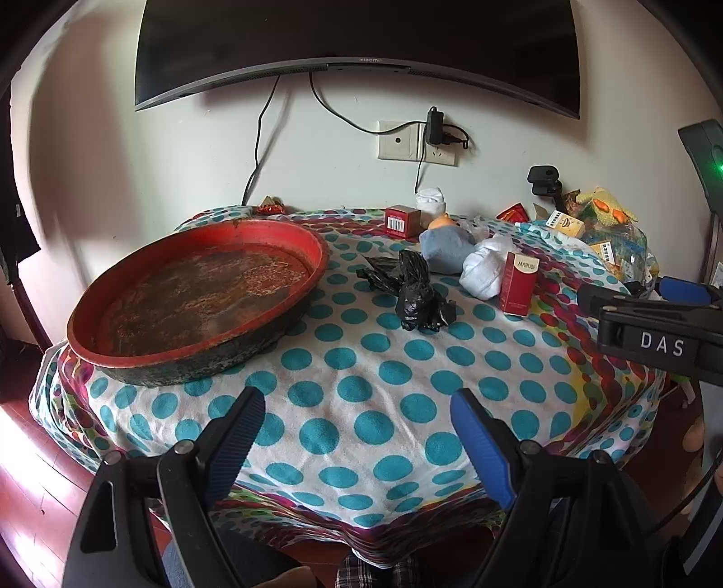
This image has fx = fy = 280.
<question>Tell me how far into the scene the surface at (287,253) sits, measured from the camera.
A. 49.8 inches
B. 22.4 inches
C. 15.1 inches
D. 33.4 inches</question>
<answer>C</answer>
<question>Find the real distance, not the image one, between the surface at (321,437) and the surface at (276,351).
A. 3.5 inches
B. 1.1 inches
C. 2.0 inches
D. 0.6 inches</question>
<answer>A</answer>
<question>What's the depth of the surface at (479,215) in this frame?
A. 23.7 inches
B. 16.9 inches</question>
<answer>A</answer>
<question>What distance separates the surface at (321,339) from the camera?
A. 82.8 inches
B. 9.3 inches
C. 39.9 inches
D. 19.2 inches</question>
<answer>B</answer>
